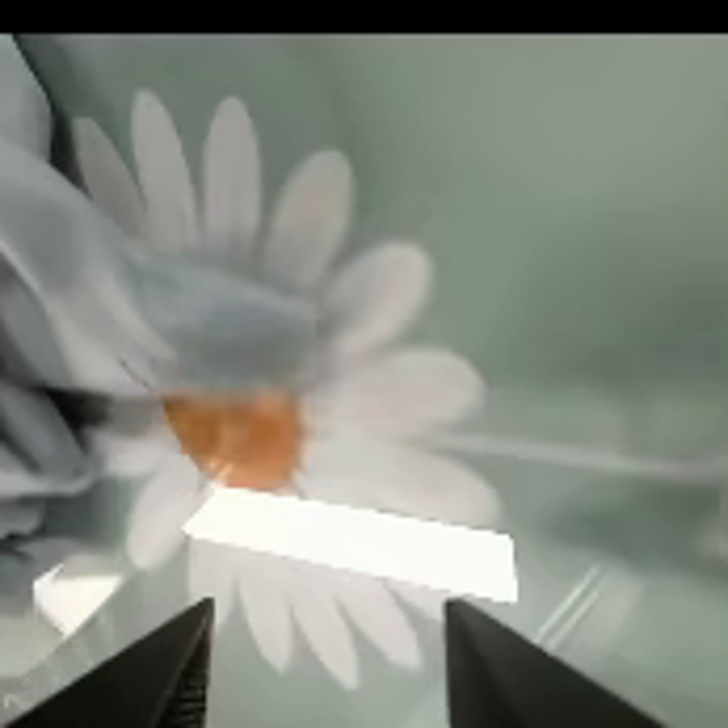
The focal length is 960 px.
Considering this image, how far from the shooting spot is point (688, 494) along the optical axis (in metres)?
0.151

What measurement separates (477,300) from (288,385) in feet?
0.163

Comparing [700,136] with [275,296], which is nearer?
[700,136]

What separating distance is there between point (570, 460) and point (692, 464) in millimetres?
20

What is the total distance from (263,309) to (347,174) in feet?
0.116

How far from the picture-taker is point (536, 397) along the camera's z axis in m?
0.161

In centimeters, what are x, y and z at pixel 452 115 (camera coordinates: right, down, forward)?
(1.3, -3.8, 15.2)

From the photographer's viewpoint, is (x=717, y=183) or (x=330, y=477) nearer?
(x=717, y=183)

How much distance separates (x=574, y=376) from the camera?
0.156 m

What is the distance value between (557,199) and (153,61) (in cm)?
8.3

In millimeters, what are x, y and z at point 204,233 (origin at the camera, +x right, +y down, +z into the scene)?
(-32, -26, 192)

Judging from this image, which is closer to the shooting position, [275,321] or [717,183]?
[717,183]

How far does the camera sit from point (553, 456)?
164mm

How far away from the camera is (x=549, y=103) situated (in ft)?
0.465

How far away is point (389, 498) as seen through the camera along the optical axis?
19.0 centimetres

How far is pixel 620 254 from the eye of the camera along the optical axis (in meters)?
0.144

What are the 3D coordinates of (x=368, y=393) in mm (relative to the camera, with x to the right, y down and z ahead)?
(1, 6, 183)

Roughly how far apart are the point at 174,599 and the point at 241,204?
0.390 ft

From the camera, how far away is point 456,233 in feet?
0.521

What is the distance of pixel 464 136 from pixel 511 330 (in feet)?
0.103

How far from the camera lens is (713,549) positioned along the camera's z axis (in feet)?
0.500
